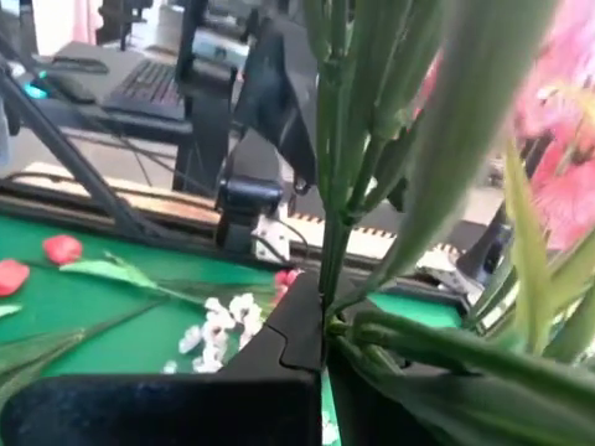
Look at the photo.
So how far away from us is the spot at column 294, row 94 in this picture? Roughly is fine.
The camera is 0.23 metres from the spot at column 294, row 94.

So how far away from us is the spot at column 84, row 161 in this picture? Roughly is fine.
The camera is 0.51 metres from the spot at column 84, row 161.

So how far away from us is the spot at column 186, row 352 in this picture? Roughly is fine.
The camera is 0.42 metres from the spot at column 186, row 352.

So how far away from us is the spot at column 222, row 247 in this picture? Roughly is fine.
The camera is 0.58 metres from the spot at column 222, row 247.

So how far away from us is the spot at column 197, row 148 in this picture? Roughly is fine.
The camera is 0.83 metres from the spot at column 197, row 148.

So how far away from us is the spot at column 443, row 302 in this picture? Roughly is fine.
The camera is 0.65 metres from the spot at column 443, row 302.

